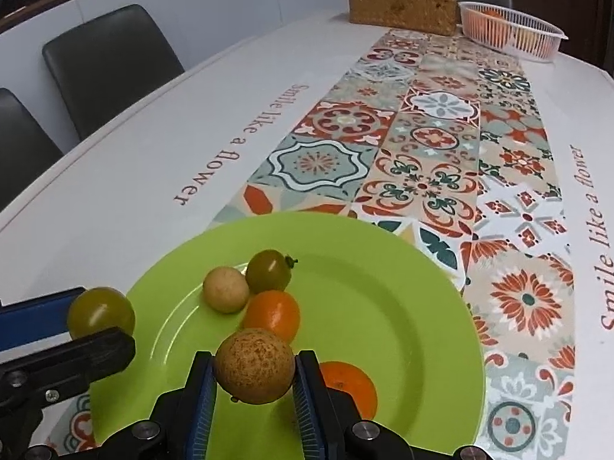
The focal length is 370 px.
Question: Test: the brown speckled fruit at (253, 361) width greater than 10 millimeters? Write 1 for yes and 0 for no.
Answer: 1

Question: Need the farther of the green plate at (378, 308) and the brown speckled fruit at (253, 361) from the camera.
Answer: green plate

